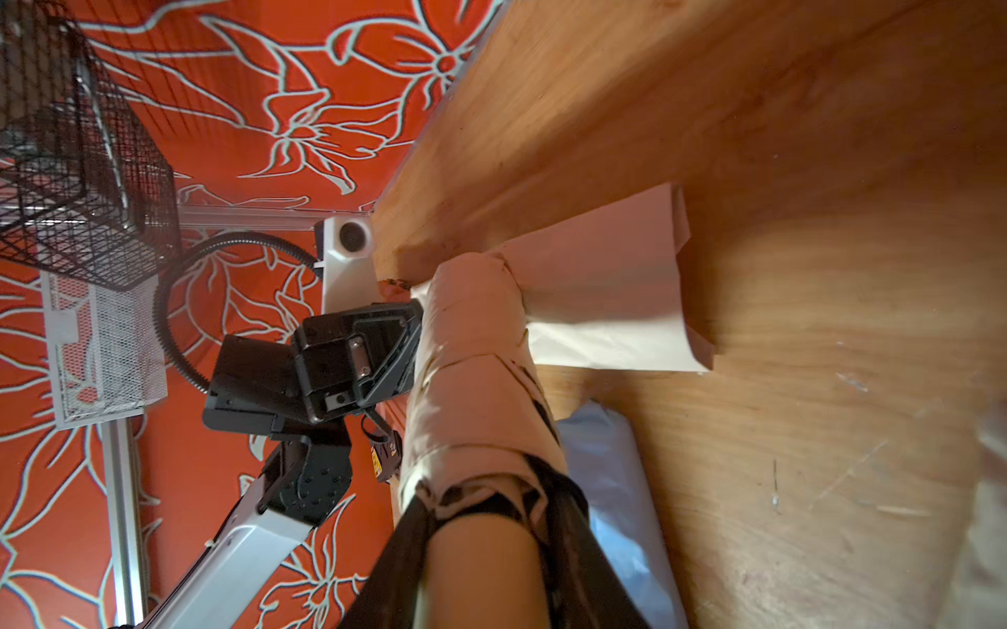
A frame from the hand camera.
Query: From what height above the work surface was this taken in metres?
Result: 0.161 metres
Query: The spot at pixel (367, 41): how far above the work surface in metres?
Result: 0.078 metres
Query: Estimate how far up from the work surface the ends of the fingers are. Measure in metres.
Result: 0.116 metres
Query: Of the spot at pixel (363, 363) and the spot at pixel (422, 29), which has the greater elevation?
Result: the spot at pixel (363, 363)
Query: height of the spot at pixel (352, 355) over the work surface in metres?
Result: 0.123 metres
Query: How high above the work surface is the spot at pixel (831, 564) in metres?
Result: 0.000 metres
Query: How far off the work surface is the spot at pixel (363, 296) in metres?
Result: 0.107 metres
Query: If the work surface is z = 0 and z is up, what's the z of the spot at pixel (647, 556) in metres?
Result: 0.026 metres
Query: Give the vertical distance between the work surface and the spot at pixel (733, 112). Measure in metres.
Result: 0.000 metres
